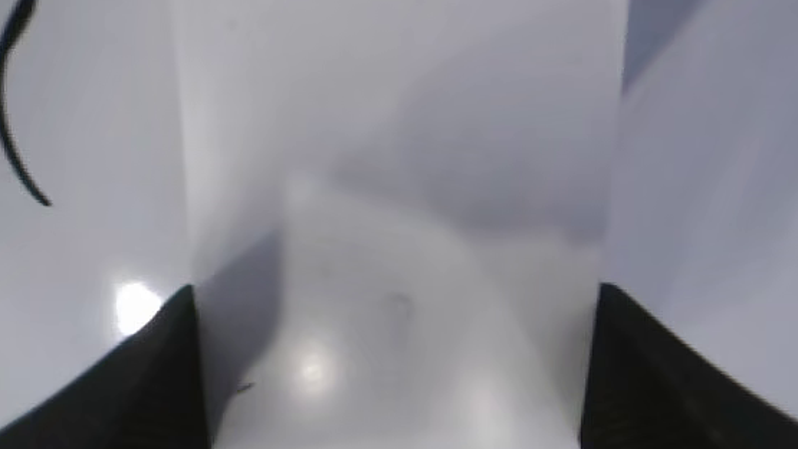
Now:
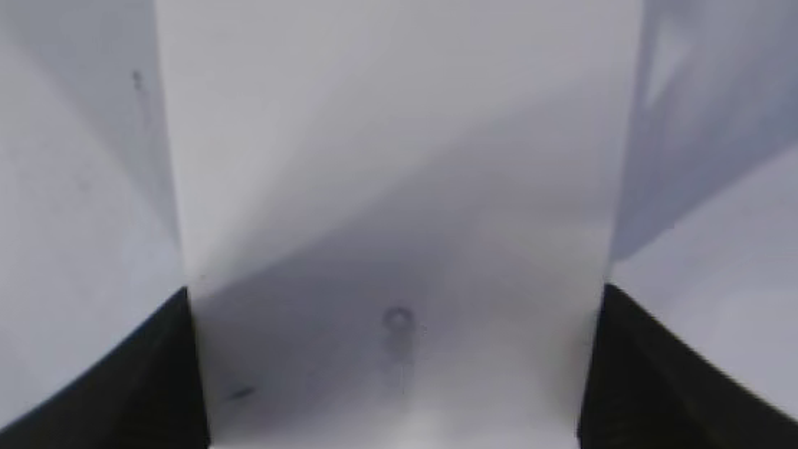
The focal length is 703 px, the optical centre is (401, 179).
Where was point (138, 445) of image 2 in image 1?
on the gripper
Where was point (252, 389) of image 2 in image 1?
moved
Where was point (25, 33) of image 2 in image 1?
out of view
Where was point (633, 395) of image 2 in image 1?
on the gripper
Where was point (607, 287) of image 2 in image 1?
on the gripper
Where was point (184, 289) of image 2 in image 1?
on the gripper
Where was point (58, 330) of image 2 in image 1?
out of view
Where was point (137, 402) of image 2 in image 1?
on the gripper
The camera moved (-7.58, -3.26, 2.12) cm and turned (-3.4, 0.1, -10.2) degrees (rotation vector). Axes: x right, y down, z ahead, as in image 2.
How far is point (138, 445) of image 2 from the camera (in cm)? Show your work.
In image 1: it moves with the camera, so can't triangulate
Depth ≈ 8.2 cm
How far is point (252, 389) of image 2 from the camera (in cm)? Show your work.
In image 1: it moved, so can't triangulate
Depth ≈ 11.0 cm
